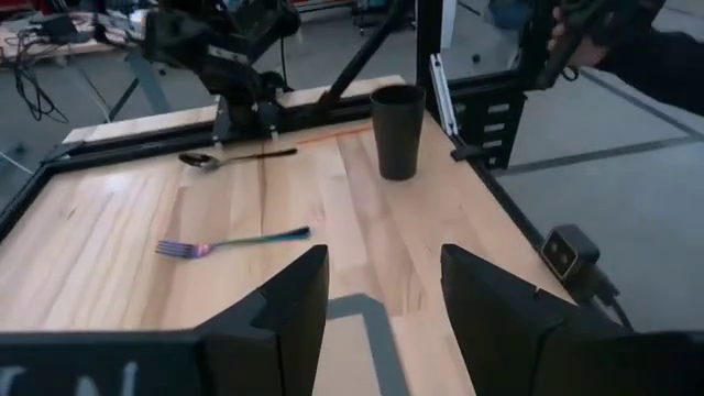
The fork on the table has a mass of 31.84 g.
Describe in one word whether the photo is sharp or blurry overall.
Blurry
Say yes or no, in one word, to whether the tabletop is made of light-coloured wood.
Yes
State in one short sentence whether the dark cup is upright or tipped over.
The dark cup is standing upright.
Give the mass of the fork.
31.84 g
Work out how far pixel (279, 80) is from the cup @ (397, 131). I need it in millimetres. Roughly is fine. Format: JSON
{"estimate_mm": 440}
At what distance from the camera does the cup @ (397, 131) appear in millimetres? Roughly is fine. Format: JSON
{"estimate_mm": 491}
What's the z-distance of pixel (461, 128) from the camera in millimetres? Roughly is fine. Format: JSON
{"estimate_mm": 751}
